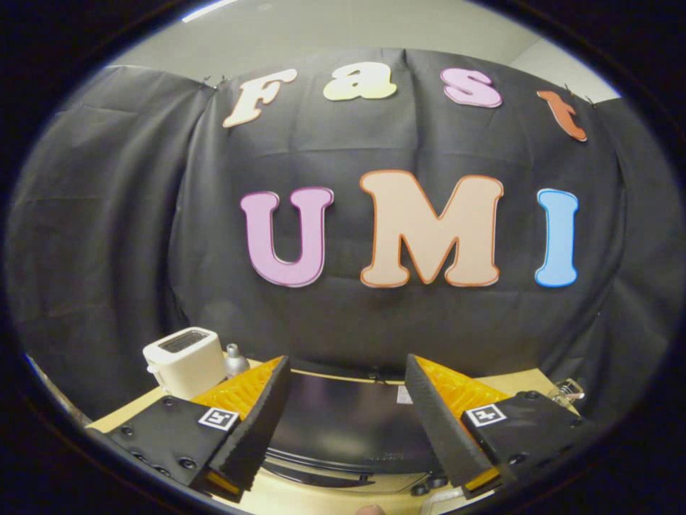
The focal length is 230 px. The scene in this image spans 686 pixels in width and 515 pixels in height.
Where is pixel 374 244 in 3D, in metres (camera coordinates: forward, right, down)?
(0.569, 0.078, -0.035)

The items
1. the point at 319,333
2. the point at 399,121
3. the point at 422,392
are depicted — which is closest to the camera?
the point at 422,392

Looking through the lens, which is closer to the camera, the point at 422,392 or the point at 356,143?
the point at 422,392

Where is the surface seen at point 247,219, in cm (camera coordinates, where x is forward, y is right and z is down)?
(67.8, -29.6, -13.5)

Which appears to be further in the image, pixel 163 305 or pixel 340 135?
pixel 163 305

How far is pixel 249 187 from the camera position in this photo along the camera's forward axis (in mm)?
668

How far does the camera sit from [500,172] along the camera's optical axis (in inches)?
18.79

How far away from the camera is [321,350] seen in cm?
66.0

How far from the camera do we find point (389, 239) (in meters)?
0.56

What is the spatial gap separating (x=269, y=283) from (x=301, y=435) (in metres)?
0.49

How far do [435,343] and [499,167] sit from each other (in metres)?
0.58

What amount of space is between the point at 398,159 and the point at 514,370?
0.80 m

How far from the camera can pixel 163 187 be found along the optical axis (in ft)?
2.20

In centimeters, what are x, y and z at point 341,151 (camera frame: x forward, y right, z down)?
(57.8, -0.6, -33.2)

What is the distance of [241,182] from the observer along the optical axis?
2.218 ft

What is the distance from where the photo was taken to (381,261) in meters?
0.57

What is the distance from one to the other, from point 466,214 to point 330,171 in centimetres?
37.3

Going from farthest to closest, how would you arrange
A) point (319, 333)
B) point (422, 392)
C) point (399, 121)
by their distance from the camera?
point (319, 333) > point (399, 121) > point (422, 392)

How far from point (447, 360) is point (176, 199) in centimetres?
115.1

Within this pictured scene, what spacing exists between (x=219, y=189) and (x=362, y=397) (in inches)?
32.73

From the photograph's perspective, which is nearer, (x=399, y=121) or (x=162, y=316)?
(x=399, y=121)

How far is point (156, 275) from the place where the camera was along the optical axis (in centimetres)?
67.1

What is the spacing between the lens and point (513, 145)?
0.45 m
